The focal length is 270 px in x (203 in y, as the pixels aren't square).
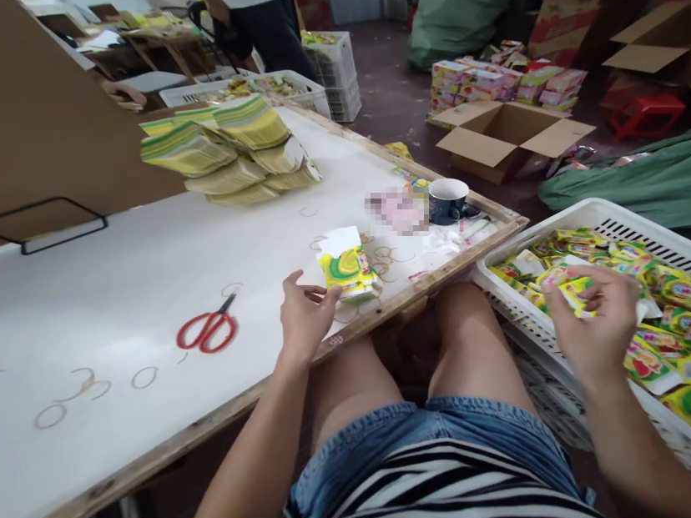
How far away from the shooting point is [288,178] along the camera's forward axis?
59.4 centimetres

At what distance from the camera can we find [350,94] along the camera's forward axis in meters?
1.821

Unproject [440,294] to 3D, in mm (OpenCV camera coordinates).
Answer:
(209, 103, 566)

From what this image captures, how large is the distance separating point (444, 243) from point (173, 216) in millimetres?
596

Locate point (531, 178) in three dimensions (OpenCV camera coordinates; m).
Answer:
(1.100, -0.635, 1.373)

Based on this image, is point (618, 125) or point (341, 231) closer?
point (341, 231)

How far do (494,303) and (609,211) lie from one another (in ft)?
1.343

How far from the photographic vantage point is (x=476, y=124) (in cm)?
130.7

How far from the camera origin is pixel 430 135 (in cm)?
170.4

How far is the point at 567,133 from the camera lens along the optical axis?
1.084 meters

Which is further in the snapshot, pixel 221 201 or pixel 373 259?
pixel 221 201

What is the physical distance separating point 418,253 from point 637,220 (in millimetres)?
522

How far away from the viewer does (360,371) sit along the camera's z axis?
1.559ft

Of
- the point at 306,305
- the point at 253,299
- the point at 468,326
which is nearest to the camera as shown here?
the point at 306,305

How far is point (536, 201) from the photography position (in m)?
1.321

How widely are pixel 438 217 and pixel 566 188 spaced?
3.443 feet

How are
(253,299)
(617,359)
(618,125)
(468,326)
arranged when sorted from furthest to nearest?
(618,125) > (253,299) > (468,326) > (617,359)

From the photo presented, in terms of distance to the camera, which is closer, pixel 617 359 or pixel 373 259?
pixel 617 359

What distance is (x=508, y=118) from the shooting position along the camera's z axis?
1.390 metres

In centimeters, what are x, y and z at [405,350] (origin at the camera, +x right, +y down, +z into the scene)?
(16.0, 31.7, 70.3)

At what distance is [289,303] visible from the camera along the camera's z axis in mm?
367

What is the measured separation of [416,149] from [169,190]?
1430 mm

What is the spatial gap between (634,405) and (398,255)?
377 millimetres
